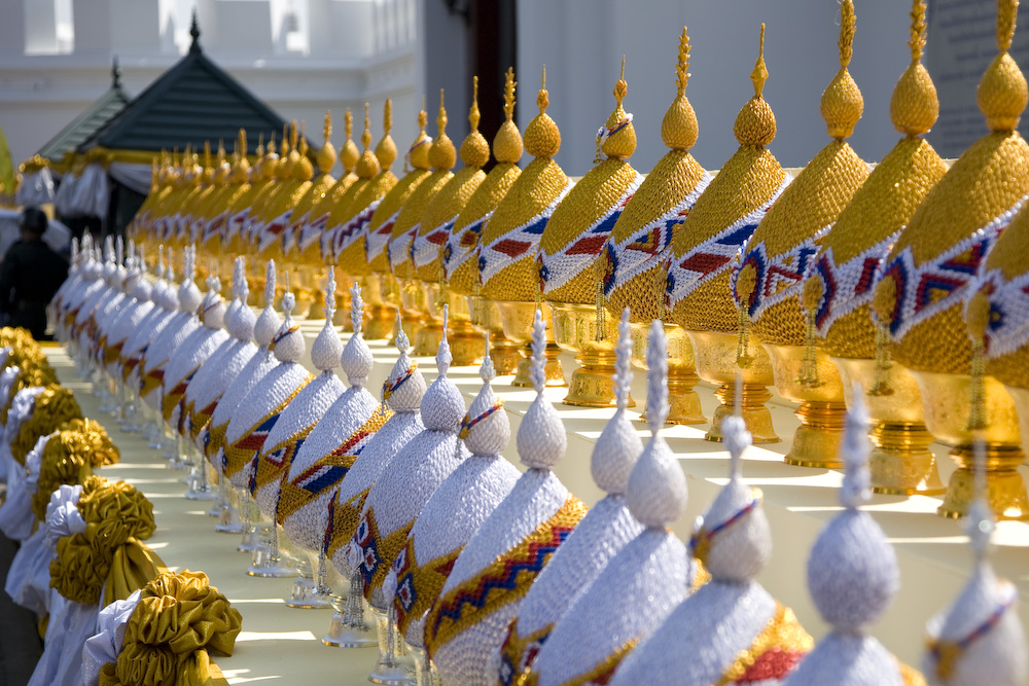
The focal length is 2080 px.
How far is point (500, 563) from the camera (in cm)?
202.0
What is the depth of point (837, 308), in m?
2.340
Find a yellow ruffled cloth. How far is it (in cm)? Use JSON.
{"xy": [107, 547], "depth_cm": 312.5}
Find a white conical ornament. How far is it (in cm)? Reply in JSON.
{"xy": [454, 510], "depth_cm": 212.6}
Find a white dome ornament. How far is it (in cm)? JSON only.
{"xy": [365, 478], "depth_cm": 240.5}
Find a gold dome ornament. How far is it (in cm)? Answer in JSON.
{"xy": [717, 258], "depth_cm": 262.0}
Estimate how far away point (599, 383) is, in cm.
302.9
